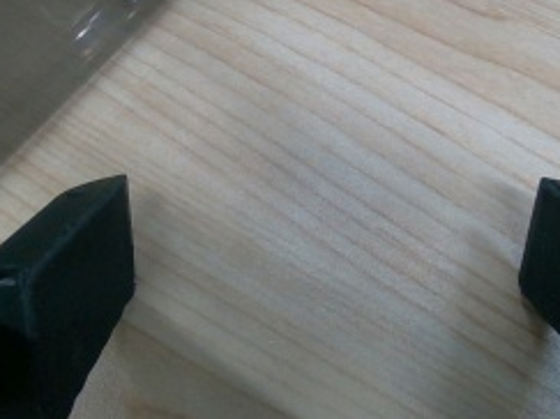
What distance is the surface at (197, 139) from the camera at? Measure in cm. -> 11.6 cm
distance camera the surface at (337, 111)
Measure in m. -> 0.120 m
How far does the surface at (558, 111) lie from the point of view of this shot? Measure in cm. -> 12.0 cm
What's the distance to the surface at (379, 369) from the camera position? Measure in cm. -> 9.5 cm
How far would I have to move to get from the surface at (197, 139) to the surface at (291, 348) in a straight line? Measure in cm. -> 5.2 cm
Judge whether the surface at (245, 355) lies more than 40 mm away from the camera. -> yes
